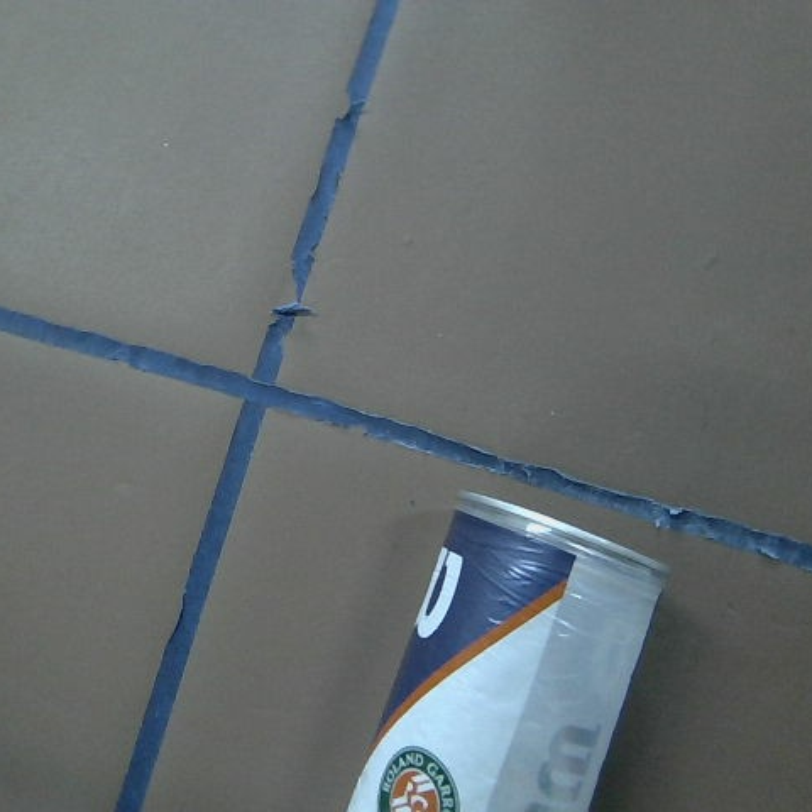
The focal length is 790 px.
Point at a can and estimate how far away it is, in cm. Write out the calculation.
Location: (498, 719)
Endpoints: (407, 649), (615, 724)
Size in the image = sqrt((615 - 407)**2 + (724 - 649)**2) = 221 px
Real size ~ 7.4 cm
Distance = focal length * real size / size in the image = 790 * 7.4 / 221 = 26.5 cm
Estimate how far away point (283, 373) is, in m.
0.331
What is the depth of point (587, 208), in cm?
33.3
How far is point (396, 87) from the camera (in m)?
0.346
